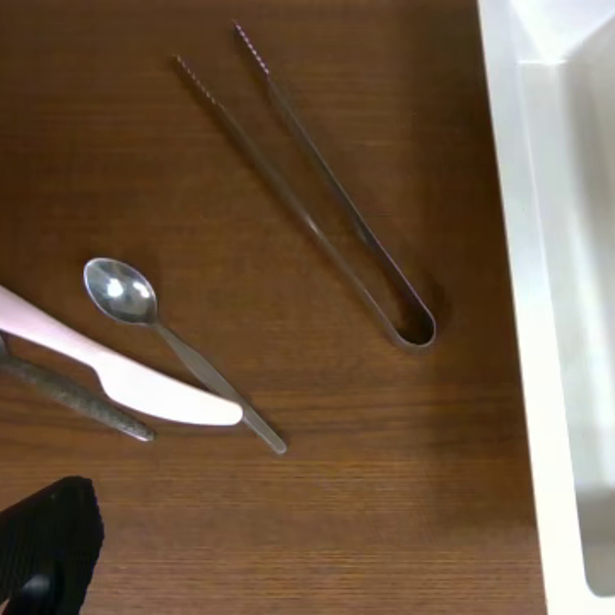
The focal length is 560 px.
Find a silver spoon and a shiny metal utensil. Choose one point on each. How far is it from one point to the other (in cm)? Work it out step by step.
Silver spoon: at (118, 289), depth ≈ 28.2 cm
Shiny metal utensil: at (415, 340), depth ≈ 29.9 cm
Offset across the image ≈ 15.5 cm
Depth offset = 29.9 − 28.2 = 1.7 cm
Straight-line distance = √(offset across the image² + depth offset²) = √(15.5² + 1.7²) = 15.6 cm
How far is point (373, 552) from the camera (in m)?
0.28
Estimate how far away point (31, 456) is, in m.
0.28
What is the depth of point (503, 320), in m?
0.30
